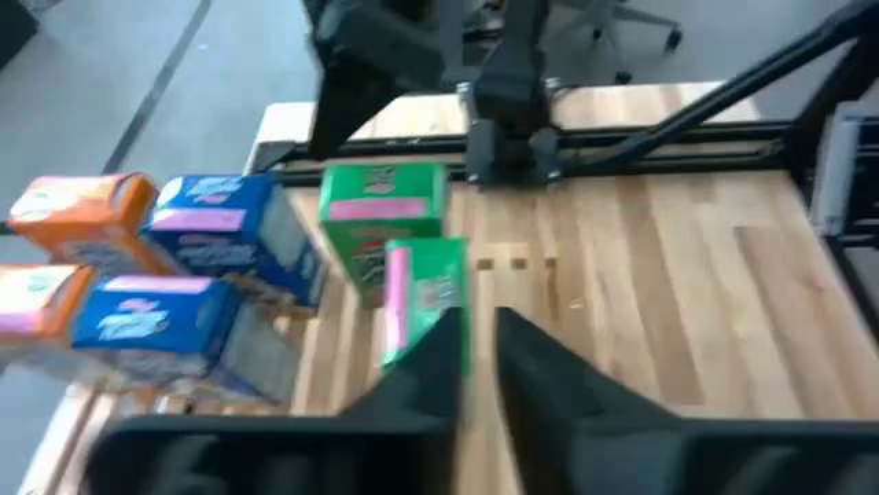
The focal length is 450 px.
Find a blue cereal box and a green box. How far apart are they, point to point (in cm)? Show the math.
Blue cereal box: at (224, 222), depth ≈ 25.2 cm
Green box: at (382, 200), depth ≈ 25.1 cm
Offset in the image plane ≈ 9.1 cm
Depth offset = 25.2 − 25.1 = 0.1 cm
Straight-line distance = √(offset in the image plane² + depth offset²) = √(9.1² + 0.1²) = 9.1 cm
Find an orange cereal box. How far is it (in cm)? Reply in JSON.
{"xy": [77, 215], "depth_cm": 26.3}
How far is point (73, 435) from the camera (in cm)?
31.8
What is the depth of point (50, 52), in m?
2.425
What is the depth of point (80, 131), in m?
2.039
